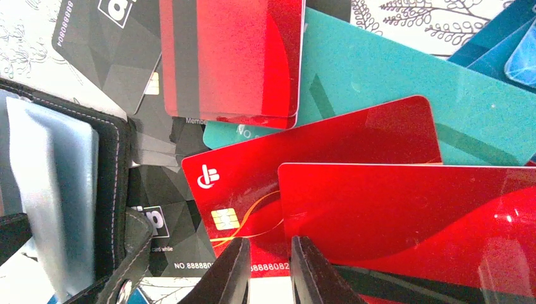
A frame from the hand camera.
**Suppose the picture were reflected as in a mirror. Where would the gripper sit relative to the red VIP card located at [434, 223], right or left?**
right

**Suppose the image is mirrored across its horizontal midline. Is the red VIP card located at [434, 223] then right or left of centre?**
right

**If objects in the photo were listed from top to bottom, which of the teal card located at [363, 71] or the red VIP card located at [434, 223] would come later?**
the red VIP card

